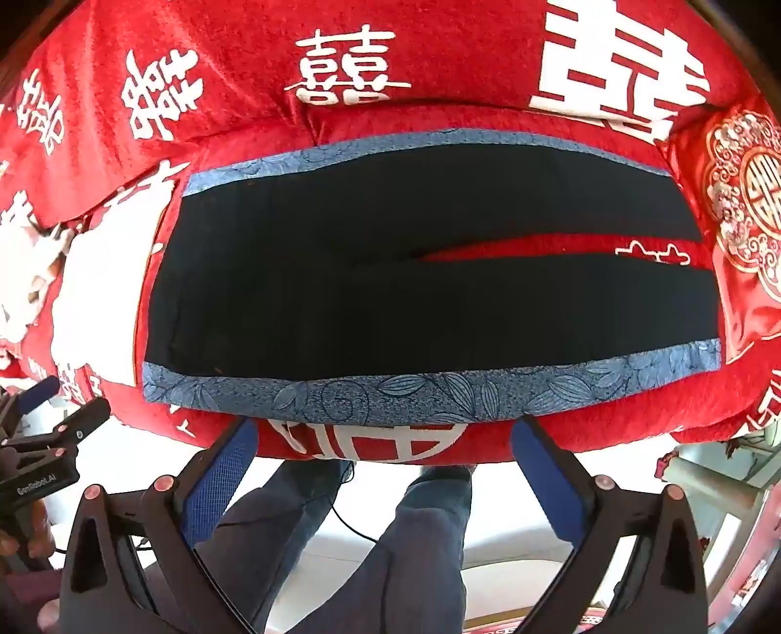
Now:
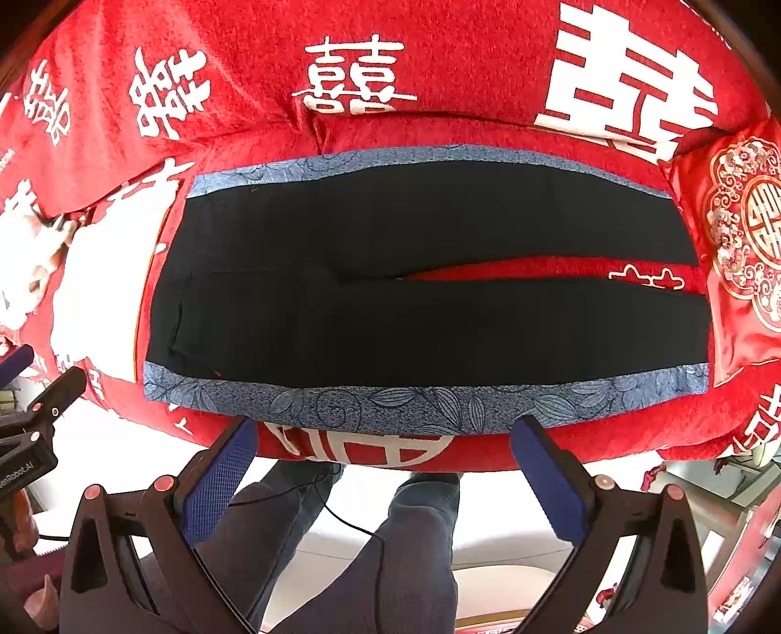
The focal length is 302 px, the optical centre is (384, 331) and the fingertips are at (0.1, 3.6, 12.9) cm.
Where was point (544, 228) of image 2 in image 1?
[547, 206]
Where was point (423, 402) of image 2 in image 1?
[434, 388]
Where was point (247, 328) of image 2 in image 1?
[248, 322]
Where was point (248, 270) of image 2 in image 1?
[247, 263]
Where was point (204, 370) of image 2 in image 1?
[205, 367]
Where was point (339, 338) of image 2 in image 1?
[344, 327]
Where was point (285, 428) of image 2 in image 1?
[290, 425]
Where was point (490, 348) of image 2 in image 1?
[501, 329]
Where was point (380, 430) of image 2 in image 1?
[389, 421]
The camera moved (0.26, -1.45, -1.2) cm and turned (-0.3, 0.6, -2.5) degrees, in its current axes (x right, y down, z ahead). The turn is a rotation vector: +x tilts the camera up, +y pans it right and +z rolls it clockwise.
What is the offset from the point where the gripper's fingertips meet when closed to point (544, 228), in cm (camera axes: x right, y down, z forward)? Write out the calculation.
Match in image 1: (547, 206)
Lens distortion: too large to triangulate
Depth: about 27.7 cm
Right of the camera: about 17.0 cm
Down from the camera: about -11.0 cm
Offset = (right, down, depth) - fingertips = (17.0, -11.0, 27.7) - (0.1, 3.6, 12.9) = (16.9, -14.6, 14.8) cm
Is that point where the fingertips would close? no
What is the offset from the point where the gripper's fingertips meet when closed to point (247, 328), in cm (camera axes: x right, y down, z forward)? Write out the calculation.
Match in image 1: (248, 322)
Lens distortion: too large to triangulate
Depth: about 29.4 cm
Right of the camera: about -14.4 cm
Down from the camera: about -0.2 cm
Offset = (right, down, depth) - fingertips = (-14.4, -0.2, 29.4) - (0.1, 3.6, 12.9) = (-14.5, -3.8, 16.5) cm
Is that point where the fingertips would close? no
